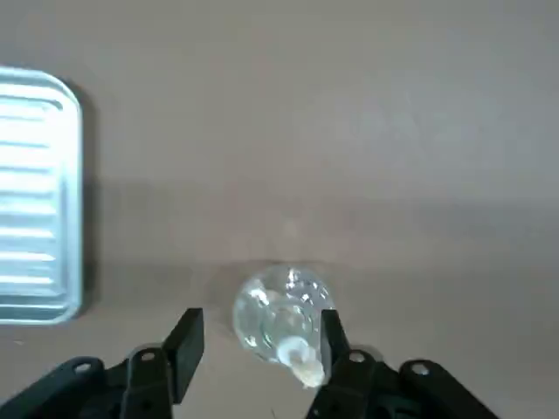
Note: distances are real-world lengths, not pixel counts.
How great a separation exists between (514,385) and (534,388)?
2.3 centimetres

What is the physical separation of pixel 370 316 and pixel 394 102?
0.631 ft

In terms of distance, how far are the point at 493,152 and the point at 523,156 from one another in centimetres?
3.0

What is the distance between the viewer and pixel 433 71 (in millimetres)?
285

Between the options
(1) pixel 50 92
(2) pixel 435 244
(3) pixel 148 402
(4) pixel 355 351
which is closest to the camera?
(3) pixel 148 402

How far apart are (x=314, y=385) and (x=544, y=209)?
277 mm

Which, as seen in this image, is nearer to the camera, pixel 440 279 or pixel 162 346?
pixel 162 346

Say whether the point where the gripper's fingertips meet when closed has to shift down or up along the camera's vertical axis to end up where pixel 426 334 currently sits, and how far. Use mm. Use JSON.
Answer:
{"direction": "down", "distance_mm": 65}

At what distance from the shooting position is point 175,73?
268 mm

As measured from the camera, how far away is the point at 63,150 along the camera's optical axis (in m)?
0.267

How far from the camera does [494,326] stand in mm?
327

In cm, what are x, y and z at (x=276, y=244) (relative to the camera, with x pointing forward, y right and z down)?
(29.7, -0.4, 2.7)

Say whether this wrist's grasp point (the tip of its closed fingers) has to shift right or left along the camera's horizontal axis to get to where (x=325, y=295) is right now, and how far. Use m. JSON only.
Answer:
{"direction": "right", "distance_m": 0.048}

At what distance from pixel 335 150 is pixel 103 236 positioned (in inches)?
8.21

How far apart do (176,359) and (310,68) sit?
0.242 metres

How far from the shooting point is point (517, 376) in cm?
33.6

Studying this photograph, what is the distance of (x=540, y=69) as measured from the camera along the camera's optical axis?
29.2 centimetres

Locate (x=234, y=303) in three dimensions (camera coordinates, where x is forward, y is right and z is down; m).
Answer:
(0.300, -0.041, 0.079)

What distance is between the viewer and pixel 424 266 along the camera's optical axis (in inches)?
12.26

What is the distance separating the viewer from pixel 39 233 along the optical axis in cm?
27.5

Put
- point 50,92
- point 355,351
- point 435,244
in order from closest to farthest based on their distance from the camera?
point 355,351 < point 50,92 < point 435,244

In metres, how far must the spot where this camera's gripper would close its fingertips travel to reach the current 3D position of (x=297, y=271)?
0.143

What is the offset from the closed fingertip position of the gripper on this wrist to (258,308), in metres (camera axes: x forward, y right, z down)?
(0.094, -0.009, 0.019)

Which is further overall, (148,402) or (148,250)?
(148,250)

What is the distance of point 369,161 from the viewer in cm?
29.2

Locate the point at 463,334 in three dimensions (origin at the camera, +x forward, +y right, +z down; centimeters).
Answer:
(32.5, 17.6, 11.7)
